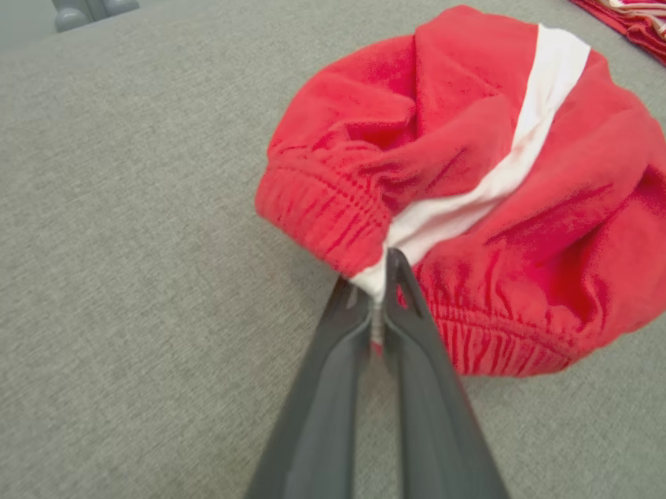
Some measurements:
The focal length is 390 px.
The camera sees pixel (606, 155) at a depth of 131 millimeters.
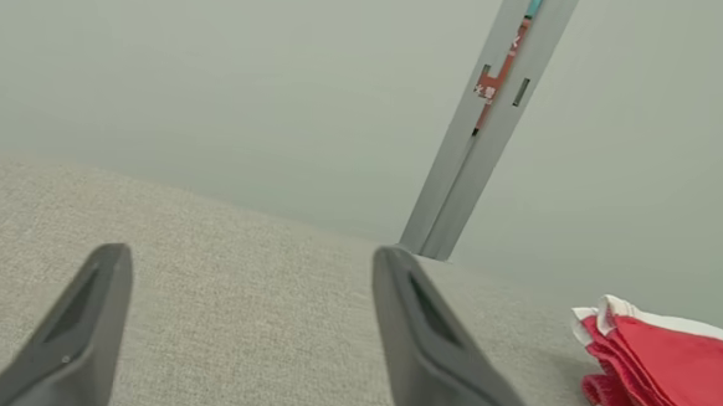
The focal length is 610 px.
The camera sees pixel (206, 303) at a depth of 344 millimeters.
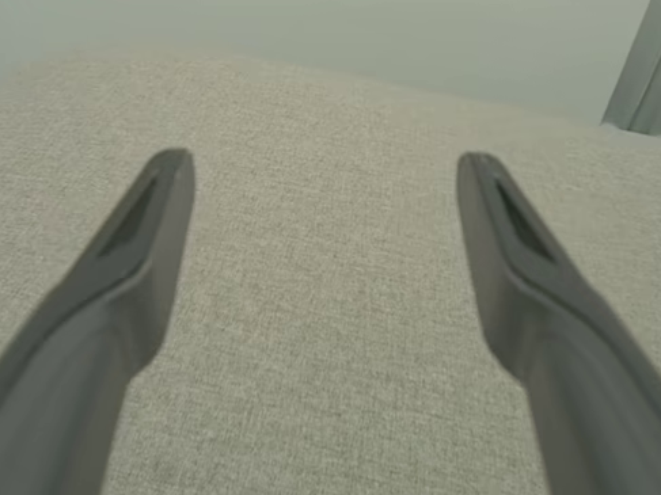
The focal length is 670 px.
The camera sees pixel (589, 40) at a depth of 725 millimeters.
